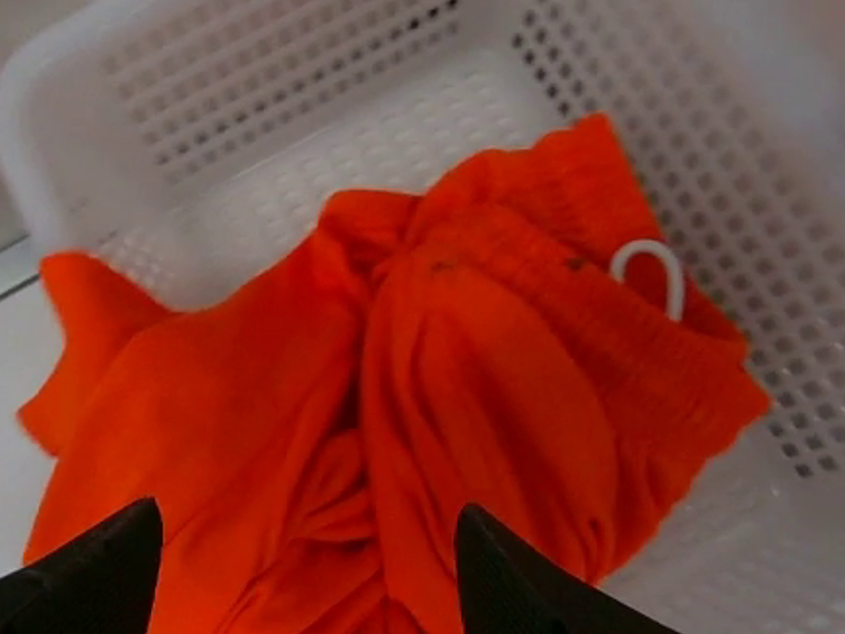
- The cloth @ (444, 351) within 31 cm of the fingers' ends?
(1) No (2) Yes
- 2
